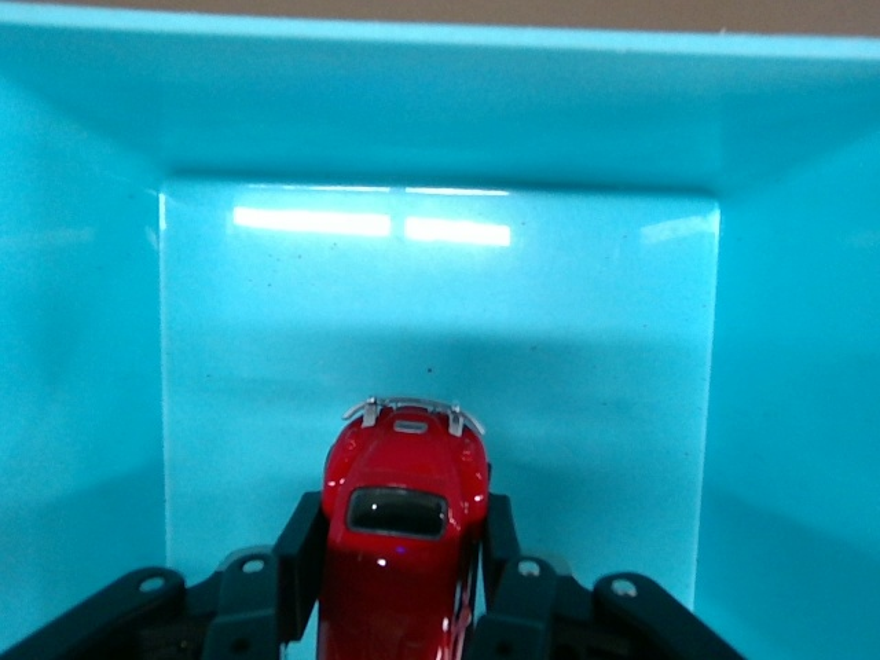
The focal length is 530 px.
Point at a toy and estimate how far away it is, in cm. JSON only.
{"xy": [402, 528], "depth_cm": 12.4}
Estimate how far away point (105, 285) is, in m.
0.173
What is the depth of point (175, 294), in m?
0.204
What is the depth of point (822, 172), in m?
0.156
